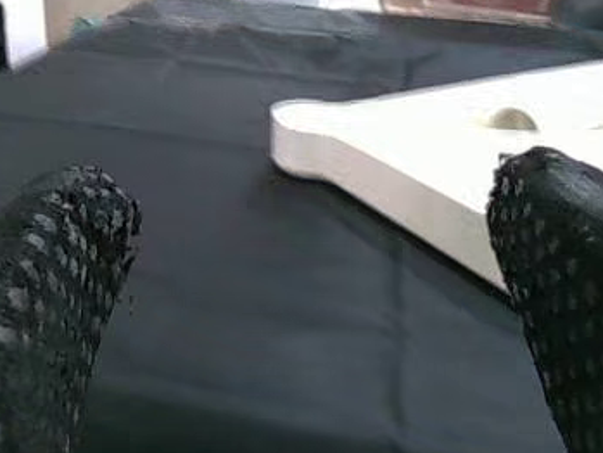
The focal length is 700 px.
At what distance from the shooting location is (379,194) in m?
0.38

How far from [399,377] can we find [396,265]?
80 mm

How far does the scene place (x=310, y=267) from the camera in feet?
1.10

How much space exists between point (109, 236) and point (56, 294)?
0.02 m

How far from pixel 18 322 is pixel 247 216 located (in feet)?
1.01

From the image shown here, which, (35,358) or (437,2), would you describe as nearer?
(35,358)

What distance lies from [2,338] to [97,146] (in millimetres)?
401

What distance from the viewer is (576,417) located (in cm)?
7.9

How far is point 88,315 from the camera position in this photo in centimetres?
8.1

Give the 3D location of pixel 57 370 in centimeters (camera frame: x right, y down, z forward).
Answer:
(-2.5, 1.5, 7.0)

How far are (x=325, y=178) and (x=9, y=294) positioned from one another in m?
0.34

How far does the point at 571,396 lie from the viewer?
8.1cm

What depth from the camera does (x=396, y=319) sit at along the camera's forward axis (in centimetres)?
30.7

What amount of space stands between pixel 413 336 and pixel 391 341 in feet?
0.03

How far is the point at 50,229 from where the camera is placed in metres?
0.08

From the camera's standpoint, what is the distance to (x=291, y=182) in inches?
16.33

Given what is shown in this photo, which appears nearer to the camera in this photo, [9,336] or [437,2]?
[9,336]

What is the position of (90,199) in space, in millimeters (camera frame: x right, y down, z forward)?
(-27, -3, 87)

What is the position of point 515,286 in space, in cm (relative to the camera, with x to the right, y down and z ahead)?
(2.8, 0.8, 9.5)

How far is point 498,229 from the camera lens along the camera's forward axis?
100 mm
